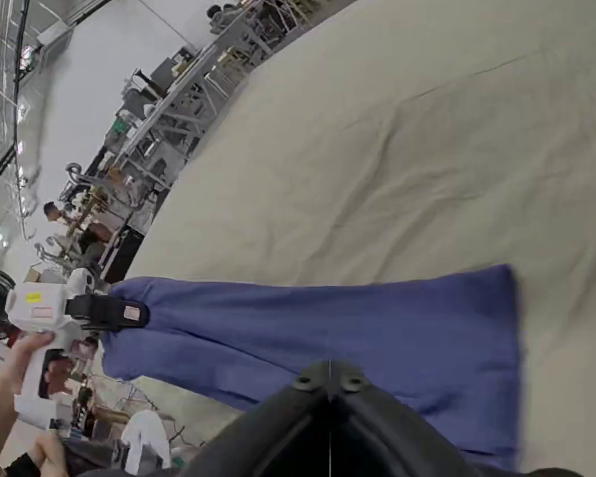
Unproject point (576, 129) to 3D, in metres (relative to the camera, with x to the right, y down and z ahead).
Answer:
(0.286, -0.111, 0.239)

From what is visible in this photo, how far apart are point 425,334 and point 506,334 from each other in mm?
71

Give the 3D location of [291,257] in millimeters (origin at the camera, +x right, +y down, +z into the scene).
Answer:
(-10, 28, 470)

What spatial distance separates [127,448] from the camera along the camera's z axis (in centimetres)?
59.9

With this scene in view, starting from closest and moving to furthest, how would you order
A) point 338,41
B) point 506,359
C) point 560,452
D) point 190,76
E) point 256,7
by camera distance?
point 560,452 → point 506,359 → point 338,41 → point 190,76 → point 256,7

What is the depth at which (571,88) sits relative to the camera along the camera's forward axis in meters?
0.259

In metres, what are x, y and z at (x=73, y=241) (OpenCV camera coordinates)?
(-2.950, 0.074, 3.649)

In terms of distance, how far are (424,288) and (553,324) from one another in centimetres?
12.2

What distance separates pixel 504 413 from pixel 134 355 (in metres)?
0.417

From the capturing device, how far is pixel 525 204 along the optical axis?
0.255 m

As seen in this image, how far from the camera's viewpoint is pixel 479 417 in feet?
0.646

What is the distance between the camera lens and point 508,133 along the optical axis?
0.304 metres

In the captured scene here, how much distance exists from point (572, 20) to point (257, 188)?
0.663 m

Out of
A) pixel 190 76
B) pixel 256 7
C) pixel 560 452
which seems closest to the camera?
pixel 560 452

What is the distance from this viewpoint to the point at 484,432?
0.618 feet

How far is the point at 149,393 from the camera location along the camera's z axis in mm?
559

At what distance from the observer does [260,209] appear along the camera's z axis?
2.033 ft

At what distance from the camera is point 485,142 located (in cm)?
32.3

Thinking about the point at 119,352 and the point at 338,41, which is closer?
the point at 119,352

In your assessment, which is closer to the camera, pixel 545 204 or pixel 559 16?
pixel 545 204

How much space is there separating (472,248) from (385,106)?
0.329 metres

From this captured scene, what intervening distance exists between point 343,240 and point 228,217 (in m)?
0.365

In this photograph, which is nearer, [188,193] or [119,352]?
[119,352]
